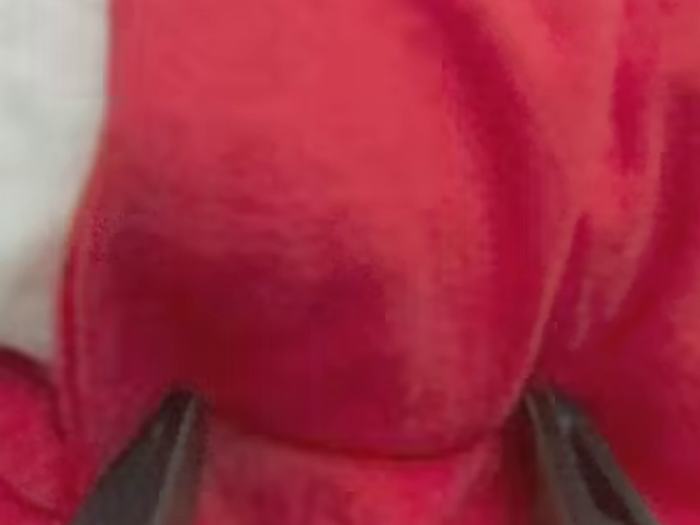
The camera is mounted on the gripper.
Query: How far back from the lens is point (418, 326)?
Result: That's 8.7 cm.
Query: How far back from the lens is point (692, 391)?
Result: That's 9.6 cm.
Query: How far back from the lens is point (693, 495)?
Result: That's 10.0 cm.
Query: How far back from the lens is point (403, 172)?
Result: That's 8.6 cm.
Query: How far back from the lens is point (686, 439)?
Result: That's 9.7 cm.
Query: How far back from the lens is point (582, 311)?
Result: That's 9.6 cm.
